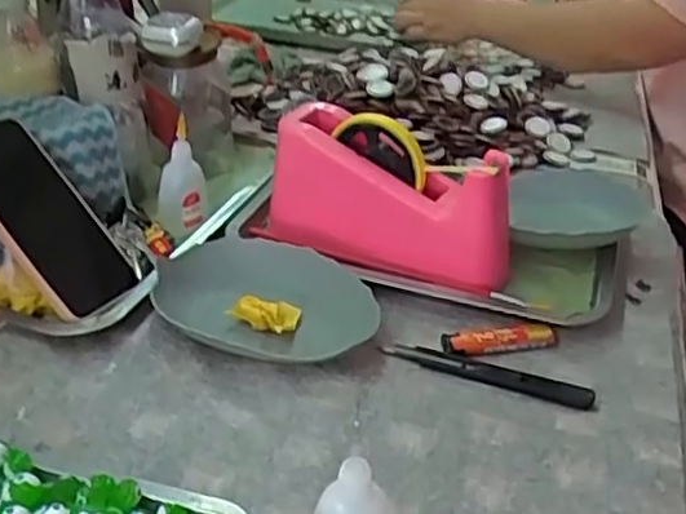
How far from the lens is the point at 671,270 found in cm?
65.3

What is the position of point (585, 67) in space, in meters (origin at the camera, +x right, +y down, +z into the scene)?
(0.278, -0.217, 0.916)

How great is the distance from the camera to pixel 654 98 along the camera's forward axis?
93.9 centimetres

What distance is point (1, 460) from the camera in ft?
1.395

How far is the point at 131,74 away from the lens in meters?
0.696

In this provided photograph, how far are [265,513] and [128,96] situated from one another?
407 millimetres

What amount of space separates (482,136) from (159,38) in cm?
31.8

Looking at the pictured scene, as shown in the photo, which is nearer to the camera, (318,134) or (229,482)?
(229,482)

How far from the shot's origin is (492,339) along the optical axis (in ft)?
1.826

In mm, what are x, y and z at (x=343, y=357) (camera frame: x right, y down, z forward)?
(0, 68, 545)

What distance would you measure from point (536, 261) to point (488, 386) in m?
0.155

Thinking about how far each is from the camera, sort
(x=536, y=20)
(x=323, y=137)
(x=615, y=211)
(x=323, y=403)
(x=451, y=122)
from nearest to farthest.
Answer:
(x=323, y=403) < (x=323, y=137) < (x=615, y=211) < (x=451, y=122) < (x=536, y=20)

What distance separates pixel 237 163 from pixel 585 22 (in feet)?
1.322

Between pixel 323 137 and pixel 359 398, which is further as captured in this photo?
pixel 323 137

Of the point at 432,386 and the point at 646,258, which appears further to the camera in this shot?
the point at 646,258

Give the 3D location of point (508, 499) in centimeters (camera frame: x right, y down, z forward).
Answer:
(9.4, 13.7, 45.4)

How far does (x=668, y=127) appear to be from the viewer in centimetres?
96.2

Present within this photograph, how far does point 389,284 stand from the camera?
23.34 inches

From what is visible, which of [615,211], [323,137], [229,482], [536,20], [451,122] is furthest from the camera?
[536,20]

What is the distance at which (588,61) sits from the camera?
0.901 metres

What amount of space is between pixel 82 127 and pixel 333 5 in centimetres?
62.5

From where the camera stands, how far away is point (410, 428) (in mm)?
495

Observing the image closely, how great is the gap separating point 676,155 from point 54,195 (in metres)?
0.748
